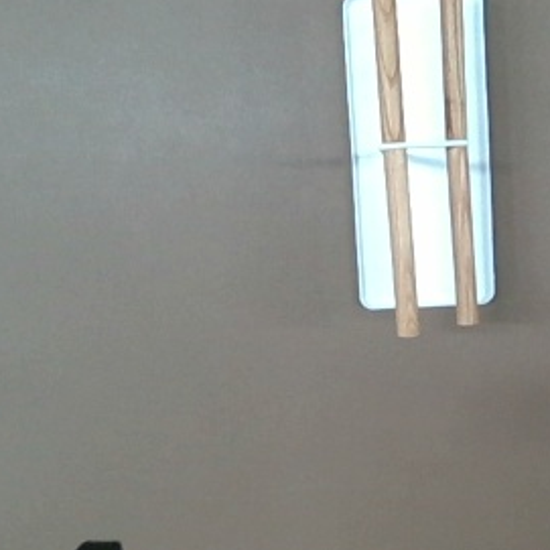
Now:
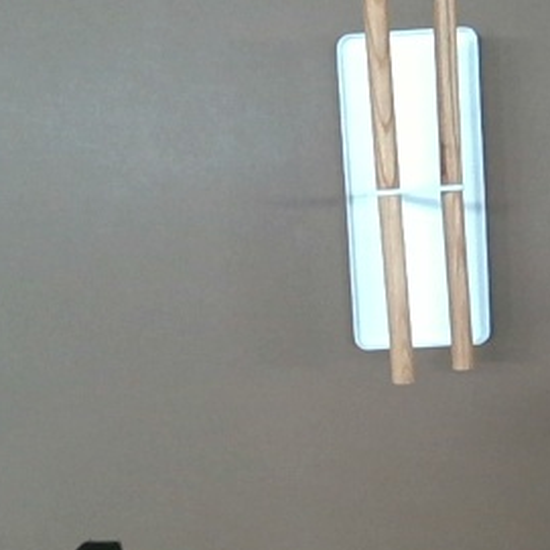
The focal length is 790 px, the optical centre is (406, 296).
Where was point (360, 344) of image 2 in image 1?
[365, 303]
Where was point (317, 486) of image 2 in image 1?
[323, 445]
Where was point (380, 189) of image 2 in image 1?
[385, 143]
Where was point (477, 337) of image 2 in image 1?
[482, 297]
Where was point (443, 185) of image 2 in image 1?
[448, 140]
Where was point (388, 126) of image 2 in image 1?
[394, 80]
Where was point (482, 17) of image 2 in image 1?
out of view
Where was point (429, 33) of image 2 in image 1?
out of view
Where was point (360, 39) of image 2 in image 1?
out of view
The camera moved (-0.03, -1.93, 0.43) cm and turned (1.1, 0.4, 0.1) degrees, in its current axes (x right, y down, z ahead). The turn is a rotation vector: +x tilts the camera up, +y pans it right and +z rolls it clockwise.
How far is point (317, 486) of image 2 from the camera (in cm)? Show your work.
Same point in image 1: (323, 445)
Lens distortion: small
With the camera's turn undone = (323, 445) rotated by (-1.1, -0.4, -0.1) degrees = (317, 461)
Parallax in y = 461 - 486 = -25 px
Pixels from centre = 461 - 296 = 165 px
Depth = (focal length * move down - pixels from centre * move ahead) / parallax = (790 * (-1.93) - 165 * 0.43) / (-25) = (-1524.7 - 70.95) / (-25) = -1595.65 / (-25) = 63.8 cm
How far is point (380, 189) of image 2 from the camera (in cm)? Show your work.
Same point in image 1: (385, 143)
Lens distortion: small
With the camera's turn undone = (385, 143) rotated by (-1.1, -0.4, -0.1) degrees = (379, 159)
Parallax in y = 159 - 189 = -30 px
Pixels from centre = 159 - 296 = -137 px
Depth = (focal length * move down - pixels from centre * move ahead) / parallax = (790 * (-1.93) - (-137) * 0.43) / (-30) = (-1524.7 - (-58.91)) / (-30) = -1465.79 / (-30) = 48.9 cm
